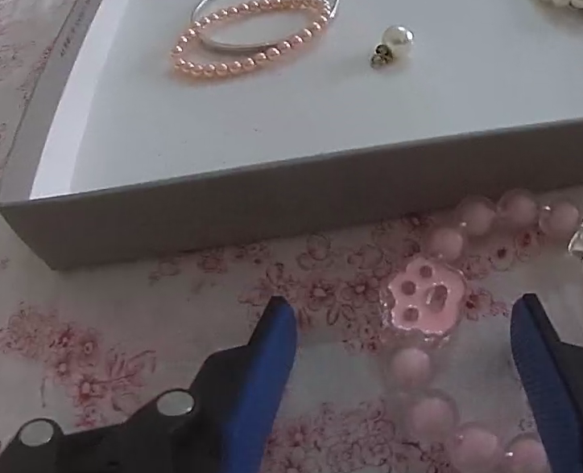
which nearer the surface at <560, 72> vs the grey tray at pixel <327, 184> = grey tray at pixel <327, 184>
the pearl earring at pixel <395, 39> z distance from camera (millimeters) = 178
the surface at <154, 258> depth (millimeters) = 150
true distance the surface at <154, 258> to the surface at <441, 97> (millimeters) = 115
